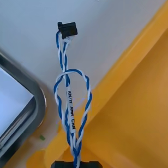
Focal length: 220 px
Q: Could you check if point (x=159, y=145) is closer to the camera than 0.1 m?
A: No
Q: Estimate depth: point (x=95, y=73).
A: 0.275 m
Q: So how far is point (x=23, y=92) from point (x=159, y=145)?
A: 0.191 m
Q: Please estimate how far point (x=145, y=14) lies from point (x=143, y=122).
A: 0.139 m
Q: From where this photo was taken, how far away is point (x=161, y=95)?
A: 0.280 m
Q: Along the viewing direction, how far away is point (x=127, y=152)?
A: 0.297 m
Q: What's the distance between point (x=161, y=95) and point (x=127, y=152)?
A: 0.088 m
